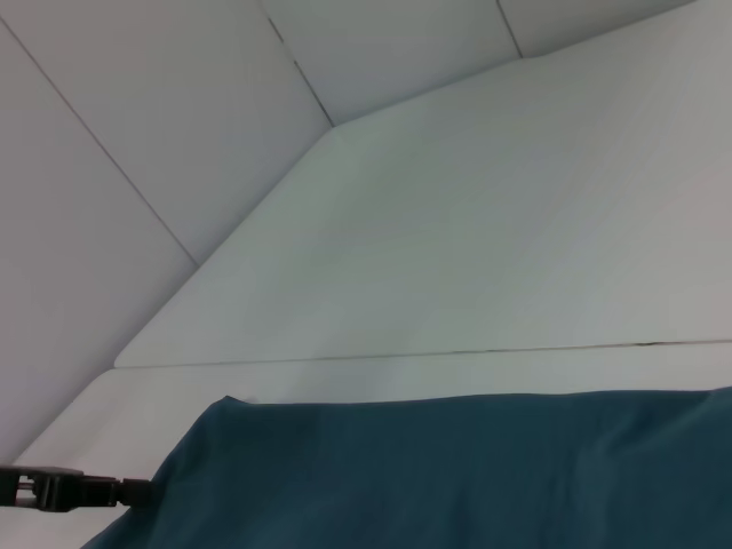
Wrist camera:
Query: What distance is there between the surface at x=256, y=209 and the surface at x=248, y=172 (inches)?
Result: 2.7 inches
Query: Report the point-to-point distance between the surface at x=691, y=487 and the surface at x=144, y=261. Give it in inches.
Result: 33.3 inches
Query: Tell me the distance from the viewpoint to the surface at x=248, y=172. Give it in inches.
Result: 46.2 inches
